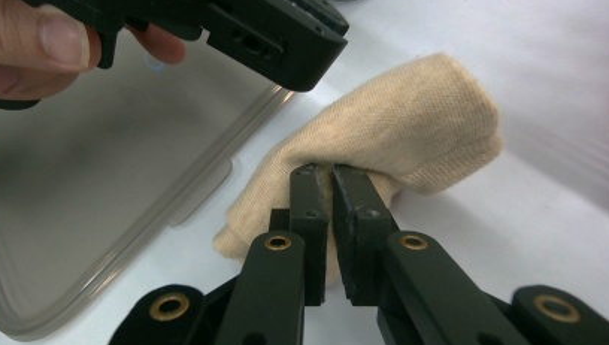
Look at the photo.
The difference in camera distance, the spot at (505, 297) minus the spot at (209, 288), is -2.8 cm.
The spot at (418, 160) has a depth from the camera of 11.0 cm.
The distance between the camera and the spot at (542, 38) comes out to 14.9 cm.
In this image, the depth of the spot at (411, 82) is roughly 9.4 cm.
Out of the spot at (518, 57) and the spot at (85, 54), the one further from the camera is the spot at (518, 57).
